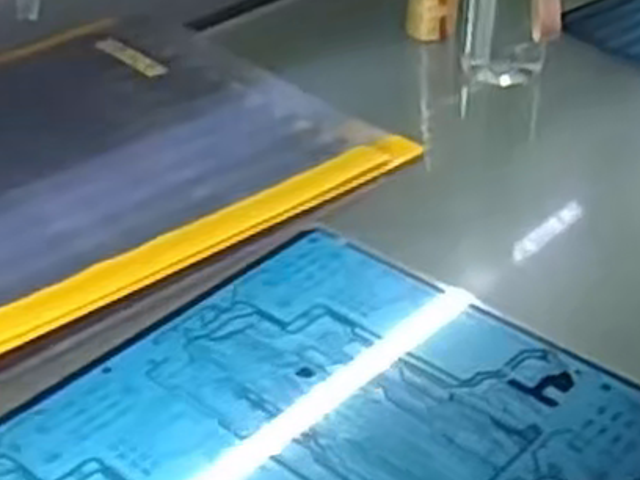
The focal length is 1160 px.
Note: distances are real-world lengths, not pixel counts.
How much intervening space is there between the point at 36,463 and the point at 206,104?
1.427 feet

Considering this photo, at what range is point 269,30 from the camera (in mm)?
1281

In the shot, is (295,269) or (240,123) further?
(240,123)

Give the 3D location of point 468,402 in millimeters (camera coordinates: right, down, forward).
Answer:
(94, 103, 738)

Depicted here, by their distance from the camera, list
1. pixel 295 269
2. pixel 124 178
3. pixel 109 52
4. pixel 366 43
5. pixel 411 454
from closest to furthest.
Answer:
pixel 411 454
pixel 295 269
pixel 124 178
pixel 109 52
pixel 366 43

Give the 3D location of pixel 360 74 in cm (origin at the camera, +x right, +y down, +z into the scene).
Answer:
(4.4, -18.1, 127.8)

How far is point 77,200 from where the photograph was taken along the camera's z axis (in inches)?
37.47

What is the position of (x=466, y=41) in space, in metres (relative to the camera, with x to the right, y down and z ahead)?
(0.143, -0.193, 1.138)

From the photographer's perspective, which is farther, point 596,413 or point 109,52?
point 109,52

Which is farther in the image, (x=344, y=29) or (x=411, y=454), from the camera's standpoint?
(x=344, y=29)

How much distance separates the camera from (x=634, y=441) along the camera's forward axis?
71.4 centimetres

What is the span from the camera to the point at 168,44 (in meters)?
1.253

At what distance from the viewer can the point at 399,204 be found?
4.215 ft

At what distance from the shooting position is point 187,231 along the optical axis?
891mm

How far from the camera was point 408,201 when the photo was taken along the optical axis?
1.274m

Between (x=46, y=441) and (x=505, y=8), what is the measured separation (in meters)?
0.615

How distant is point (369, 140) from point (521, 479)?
0.403 m

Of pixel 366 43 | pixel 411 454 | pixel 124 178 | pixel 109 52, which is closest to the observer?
pixel 411 454

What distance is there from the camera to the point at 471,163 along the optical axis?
120.8cm

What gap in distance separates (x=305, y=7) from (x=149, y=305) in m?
0.553

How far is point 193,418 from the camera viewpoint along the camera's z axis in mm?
729

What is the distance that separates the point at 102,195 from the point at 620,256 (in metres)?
0.978

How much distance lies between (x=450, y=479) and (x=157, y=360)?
8.38 inches
